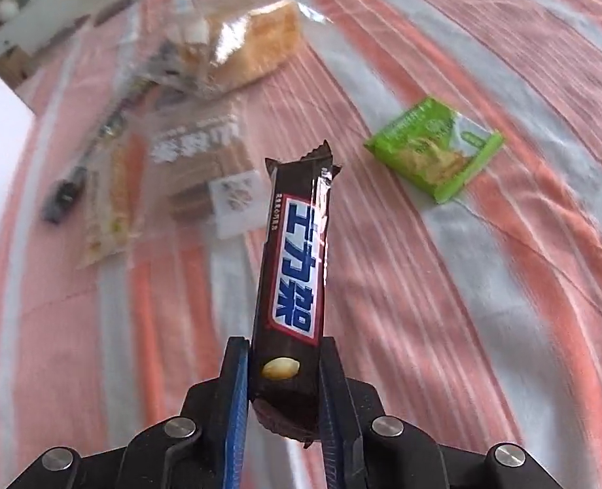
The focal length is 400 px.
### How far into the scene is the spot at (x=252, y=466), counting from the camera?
154 millimeters.

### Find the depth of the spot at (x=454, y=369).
152 millimeters.

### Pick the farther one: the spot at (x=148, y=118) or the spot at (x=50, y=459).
The spot at (x=148, y=118).

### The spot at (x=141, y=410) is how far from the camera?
182 millimeters.

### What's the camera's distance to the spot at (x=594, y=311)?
141 millimeters.

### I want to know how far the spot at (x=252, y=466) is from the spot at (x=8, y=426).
185 millimeters.

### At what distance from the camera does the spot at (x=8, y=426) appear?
200 millimeters.

